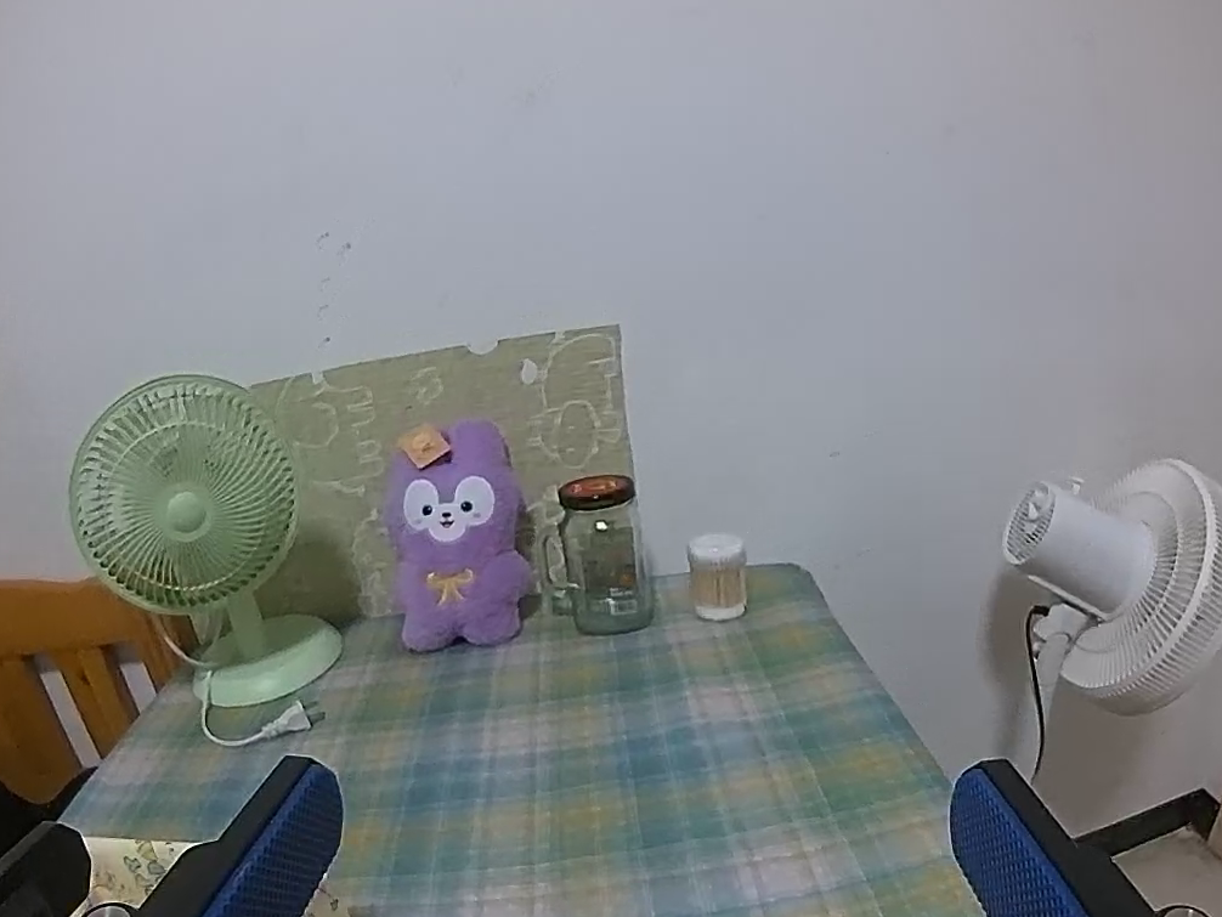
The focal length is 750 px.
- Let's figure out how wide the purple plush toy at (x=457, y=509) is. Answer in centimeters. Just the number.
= 12.2
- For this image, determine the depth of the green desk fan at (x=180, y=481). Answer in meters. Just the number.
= 0.529
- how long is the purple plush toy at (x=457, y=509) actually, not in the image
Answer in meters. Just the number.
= 0.181
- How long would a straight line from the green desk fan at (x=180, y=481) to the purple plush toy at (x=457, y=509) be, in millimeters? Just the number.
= 263
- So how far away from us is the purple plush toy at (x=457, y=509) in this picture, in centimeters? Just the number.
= 69.3
